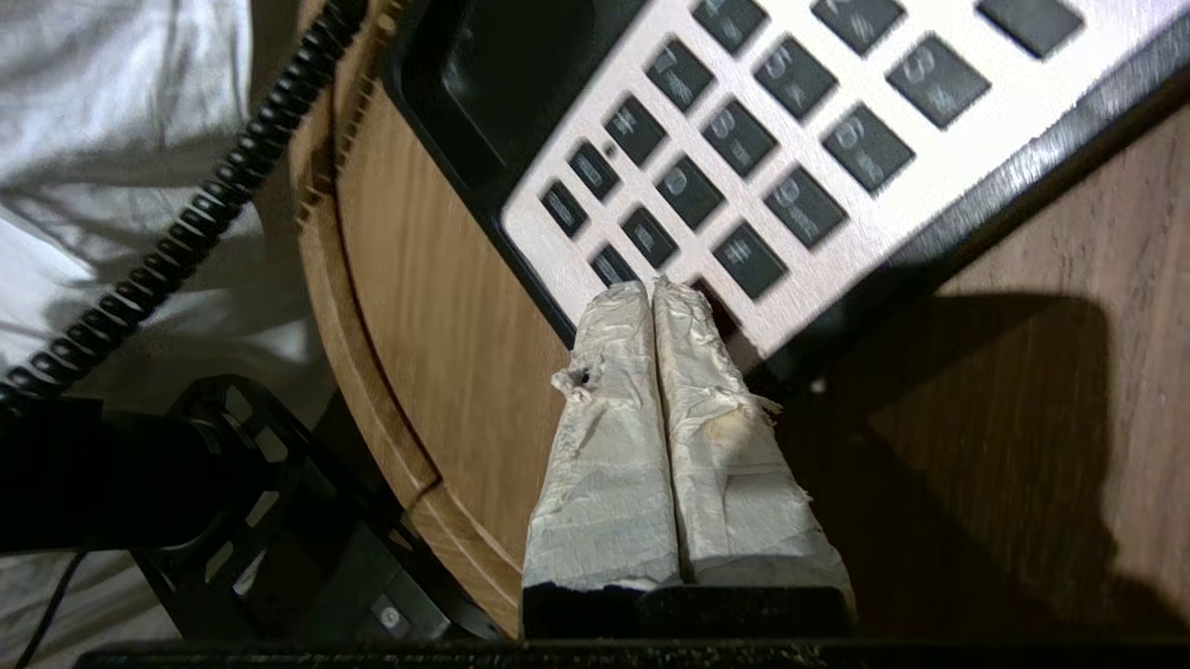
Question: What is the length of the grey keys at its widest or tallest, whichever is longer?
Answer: about 1.4 cm

